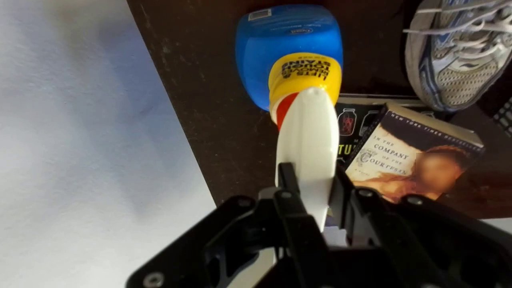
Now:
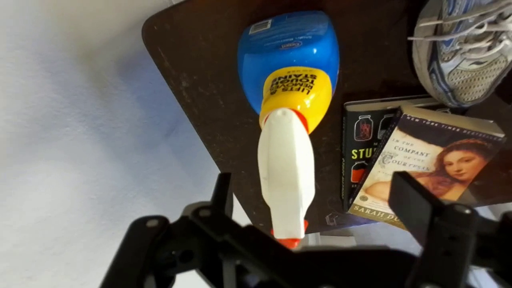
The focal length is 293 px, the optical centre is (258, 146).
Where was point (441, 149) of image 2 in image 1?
[420, 152]
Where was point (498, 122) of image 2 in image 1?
[478, 133]
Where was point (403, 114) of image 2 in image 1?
[388, 111]
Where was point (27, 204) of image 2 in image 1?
out of view
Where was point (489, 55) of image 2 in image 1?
[481, 57]
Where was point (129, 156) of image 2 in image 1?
[97, 126]
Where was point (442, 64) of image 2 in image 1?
[434, 61]
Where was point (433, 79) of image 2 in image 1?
[422, 77]
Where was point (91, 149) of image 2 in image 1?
[55, 110]
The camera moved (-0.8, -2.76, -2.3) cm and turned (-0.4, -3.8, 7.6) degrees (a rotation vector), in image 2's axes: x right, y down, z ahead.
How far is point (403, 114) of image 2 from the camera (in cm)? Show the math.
In image 1: (388, 111)
Lens distortion: small
With the camera's turn undone = (388, 111) rotated by (0.4, 3.8, -7.6) degrees = (406, 89)
Disparity in y = 89 − 114 = -25 px
Pixels from centre = 89 − 146 = -57 px
Depth = (focal length × move down − pixels from centre × move ahead) / disparity = (293 × (-2.76) − (-57) × (-2.3)) / (-25) = (-808.68 − 131.1) / (-25) = -939.78 / (-25) = 37.6 cm
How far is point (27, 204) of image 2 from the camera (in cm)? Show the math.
In image 1: out of view, so can't triangulate
Depth by eye ≈ 44.3 cm
